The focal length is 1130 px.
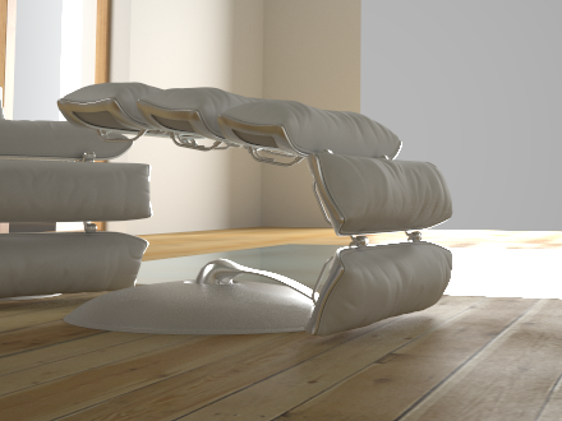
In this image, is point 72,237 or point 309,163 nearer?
point 309,163

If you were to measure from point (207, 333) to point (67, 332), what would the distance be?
0.24 metres

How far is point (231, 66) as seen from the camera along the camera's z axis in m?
7.63

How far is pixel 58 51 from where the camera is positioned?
5790 millimetres

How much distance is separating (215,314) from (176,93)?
0.38 metres

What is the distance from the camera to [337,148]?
2.02m

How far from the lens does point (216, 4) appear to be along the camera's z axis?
24.1 ft

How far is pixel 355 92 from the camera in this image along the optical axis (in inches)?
314

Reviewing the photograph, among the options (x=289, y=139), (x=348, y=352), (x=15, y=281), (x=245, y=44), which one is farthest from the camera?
(x=245, y=44)

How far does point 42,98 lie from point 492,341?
4187mm

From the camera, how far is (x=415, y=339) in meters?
1.86

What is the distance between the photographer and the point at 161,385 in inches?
55.7

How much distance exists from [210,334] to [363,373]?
459 millimetres

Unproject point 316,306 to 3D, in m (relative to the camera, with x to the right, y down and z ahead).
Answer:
(0.06, 0.15, 1.79)

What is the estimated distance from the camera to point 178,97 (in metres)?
1.91

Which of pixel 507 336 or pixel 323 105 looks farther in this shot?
pixel 323 105

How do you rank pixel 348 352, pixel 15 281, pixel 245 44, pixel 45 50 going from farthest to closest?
1. pixel 245 44
2. pixel 45 50
3. pixel 15 281
4. pixel 348 352

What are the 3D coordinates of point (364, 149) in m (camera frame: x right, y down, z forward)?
(0.16, -0.11, 2.13)

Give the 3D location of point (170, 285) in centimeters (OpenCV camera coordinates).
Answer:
(-20, 14, 214)

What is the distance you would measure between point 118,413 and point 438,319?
1040mm

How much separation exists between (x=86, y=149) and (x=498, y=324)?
1.02 m

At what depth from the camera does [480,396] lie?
4.42 feet

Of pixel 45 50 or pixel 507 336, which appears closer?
pixel 507 336
